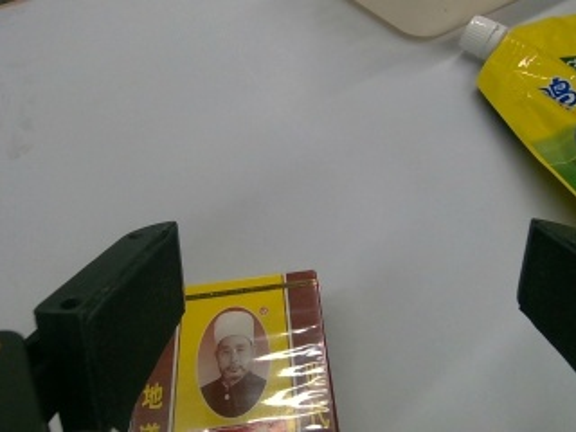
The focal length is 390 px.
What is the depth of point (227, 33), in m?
0.273
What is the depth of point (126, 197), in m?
0.190
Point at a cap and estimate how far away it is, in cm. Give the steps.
Pixel: (485, 31)
Opposite edges: (467, 29), (498, 44)
Apparent span = sqrt((498 - 467)^2 + (44 - 29)^2) = 34 px
True span ≈ 2.0 cm
Distance = focal length * true span / apparent span = 390 * 2.0 / 34 = 22.9 cm
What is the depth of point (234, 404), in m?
0.111
